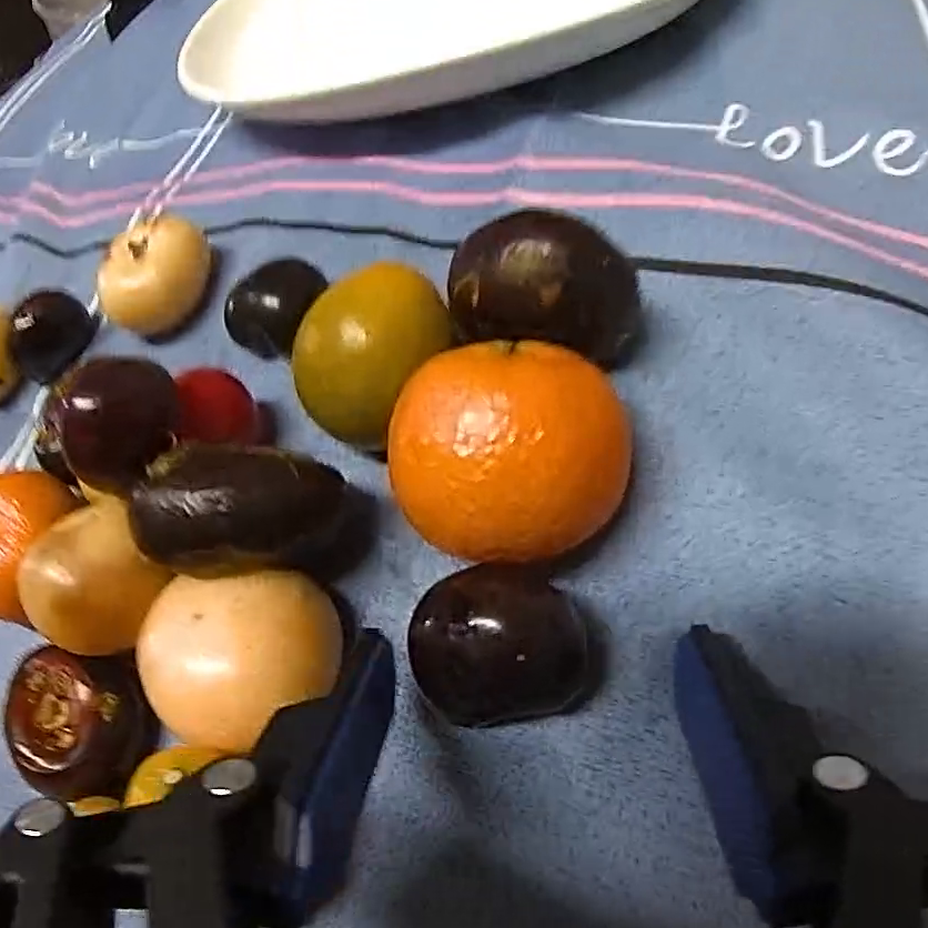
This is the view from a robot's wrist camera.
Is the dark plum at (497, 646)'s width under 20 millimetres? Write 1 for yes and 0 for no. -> 0
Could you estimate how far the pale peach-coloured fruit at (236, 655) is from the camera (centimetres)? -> Roughly 11.5 centimetres.
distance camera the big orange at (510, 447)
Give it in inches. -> Roughly 4.4 inches.
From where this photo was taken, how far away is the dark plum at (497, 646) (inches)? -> Roughly 4.4 inches.
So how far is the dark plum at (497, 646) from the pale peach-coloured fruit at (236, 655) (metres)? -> Roughly 0.050 metres.
